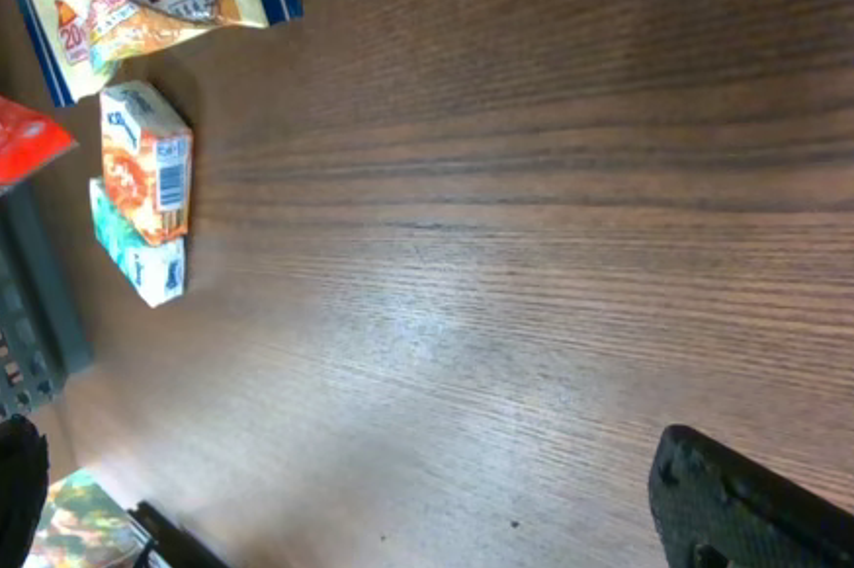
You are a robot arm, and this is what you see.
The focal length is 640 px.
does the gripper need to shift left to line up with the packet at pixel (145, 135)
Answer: Yep.
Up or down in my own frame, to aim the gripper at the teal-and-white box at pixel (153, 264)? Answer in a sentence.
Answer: In the tool frame, the vertical direction toward the teal-and-white box at pixel (153, 264) is down.
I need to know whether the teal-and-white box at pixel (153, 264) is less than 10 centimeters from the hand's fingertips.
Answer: Nope.
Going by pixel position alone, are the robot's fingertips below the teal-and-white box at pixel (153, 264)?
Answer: Yep.
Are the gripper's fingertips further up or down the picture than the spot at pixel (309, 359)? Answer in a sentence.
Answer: In the picture, the gripper's fingertips appear further down.
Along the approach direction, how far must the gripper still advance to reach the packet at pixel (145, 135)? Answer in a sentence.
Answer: Measured along the approach axis, the fingertips are short of the packet at pixel (145, 135) by 22.6 centimeters.
